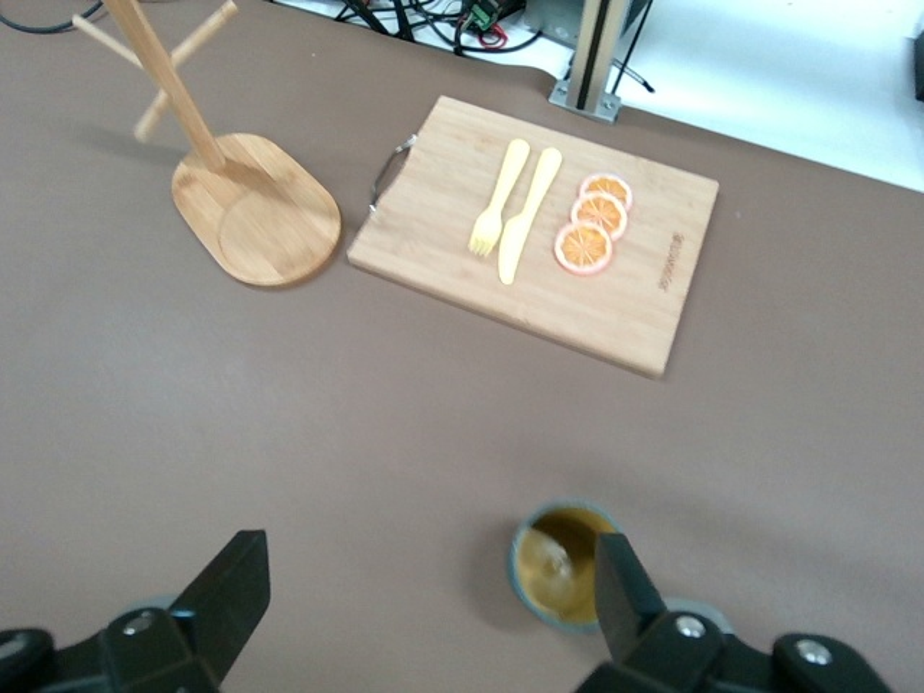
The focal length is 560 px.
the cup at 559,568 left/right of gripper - Right
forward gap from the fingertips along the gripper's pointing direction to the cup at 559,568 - 28.6 centimetres
